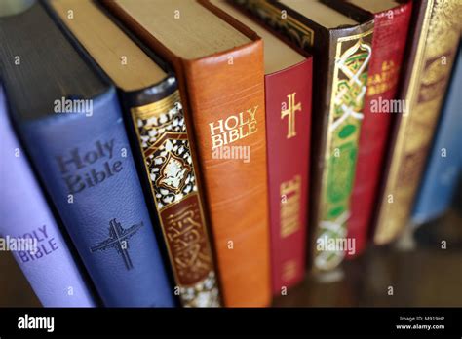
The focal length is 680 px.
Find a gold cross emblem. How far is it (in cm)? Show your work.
Position in the image: (290, 114)
Endpoints: (288, 138), (292, 93)
Size in pixels = √((292 − 288)² + (138 − 93)²) = 45 px
Actual size ≈ 3.4 cm
Distance from the camera = focal length × actual size / size in pixels = 680 × 3.4 / 45 = 51.4 cm
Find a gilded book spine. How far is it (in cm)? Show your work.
Position in the image: (177, 198)
Endpoints: (154, 102), (203, 305)
Size in pixels = √((203 − 154)² + (305 − 102)²) = 209 px
Actual size ≈ 15.0 cm
Distance from the camera = focal length × actual size / size in pixels = 680 × 15.0 / 209 = 48.8 cm
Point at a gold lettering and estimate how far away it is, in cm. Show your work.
Position in the image: (290, 207)
Endpoints: (288, 236), (295, 175)
Size in pixels = √((295 − 288)² + (236 − 175)²) = 61 px
Actual size ≈ 5.1 cm
Distance from the camera = focal length × actual size / size in pixels = 680 × 5.1 / 61 = 56.9 cm
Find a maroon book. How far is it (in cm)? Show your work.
Position in the image: (288, 169)
Endpoints: (287, 286), (292, 66)
Size in pixels = √((292 − 287)² + (286 − 66)²) = 220 px
Actual size ≈ 17.3 cm
Distance from the camera = focal length × actual size / size in pixels = 680 × 17.3 / 220 = 53.5 cm
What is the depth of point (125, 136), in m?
0.456
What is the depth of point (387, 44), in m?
0.502
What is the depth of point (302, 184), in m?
0.557
